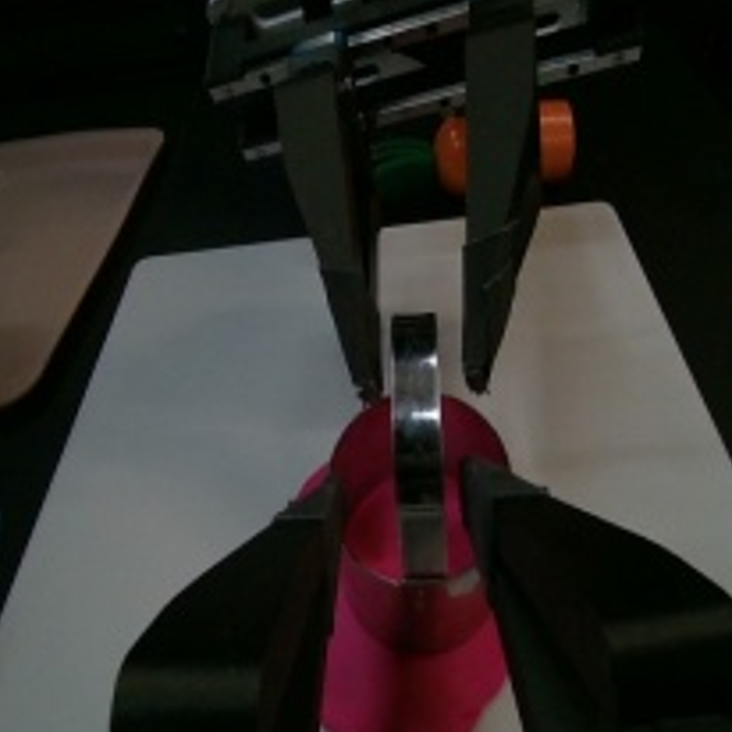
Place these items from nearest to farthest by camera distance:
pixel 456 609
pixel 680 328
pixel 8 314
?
pixel 456 609
pixel 680 328
pixel 8 314

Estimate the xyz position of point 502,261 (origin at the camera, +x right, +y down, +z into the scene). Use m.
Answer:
(0.038, -0.022, 0.154)

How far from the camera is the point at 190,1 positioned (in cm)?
59.0

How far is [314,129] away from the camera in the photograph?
0.168 meters

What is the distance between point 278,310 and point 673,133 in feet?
0.841

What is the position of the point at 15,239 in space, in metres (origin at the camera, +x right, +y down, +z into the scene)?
(-0.215, -0.058, 0.353)

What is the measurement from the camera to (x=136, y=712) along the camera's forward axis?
70 mm

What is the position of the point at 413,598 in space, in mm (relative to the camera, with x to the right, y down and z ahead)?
(12, 45, 142)

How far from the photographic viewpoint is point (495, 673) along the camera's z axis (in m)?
0.156

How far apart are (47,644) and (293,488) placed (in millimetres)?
91

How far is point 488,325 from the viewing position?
15.6 centimetres

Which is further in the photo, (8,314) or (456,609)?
(8,314)

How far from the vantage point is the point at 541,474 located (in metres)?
0.204

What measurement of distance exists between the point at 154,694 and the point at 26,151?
1.427ft

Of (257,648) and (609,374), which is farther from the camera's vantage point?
(609,374)

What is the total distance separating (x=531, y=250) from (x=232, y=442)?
163 mm

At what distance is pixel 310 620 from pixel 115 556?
13.2cm

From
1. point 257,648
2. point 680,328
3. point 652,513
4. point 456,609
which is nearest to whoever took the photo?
point 257,648

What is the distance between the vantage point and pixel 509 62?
15.5cm

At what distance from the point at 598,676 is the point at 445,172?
0.251 m

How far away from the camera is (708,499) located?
18.9cm

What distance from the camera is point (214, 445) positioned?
0.766 feet

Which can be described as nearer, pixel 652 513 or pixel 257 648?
pixel 257 648
